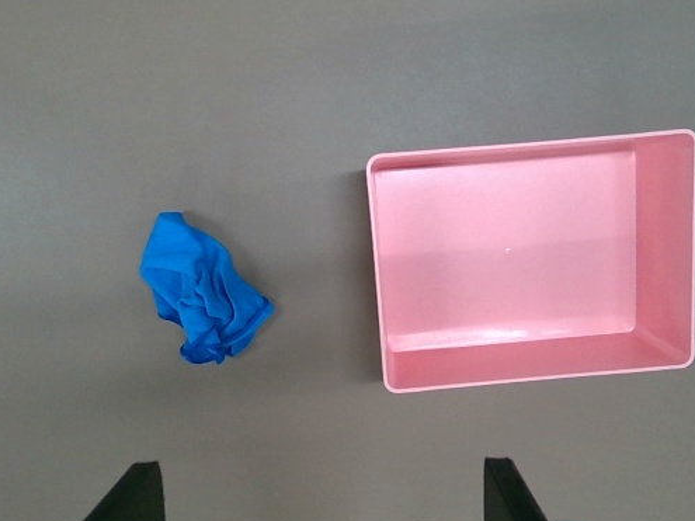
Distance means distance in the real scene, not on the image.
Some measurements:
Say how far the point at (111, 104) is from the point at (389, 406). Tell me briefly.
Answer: Roughly 473 mm.
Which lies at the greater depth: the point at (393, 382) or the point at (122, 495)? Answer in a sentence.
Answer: It's the point at (393, 382).
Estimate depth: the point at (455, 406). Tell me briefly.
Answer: Estimated at 655 mm.
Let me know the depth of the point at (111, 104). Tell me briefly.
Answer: Approximately 611 mm.
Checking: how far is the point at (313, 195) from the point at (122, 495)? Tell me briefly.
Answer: Roughly 510 mm in a straight line.
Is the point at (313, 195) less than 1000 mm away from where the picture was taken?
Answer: Yes
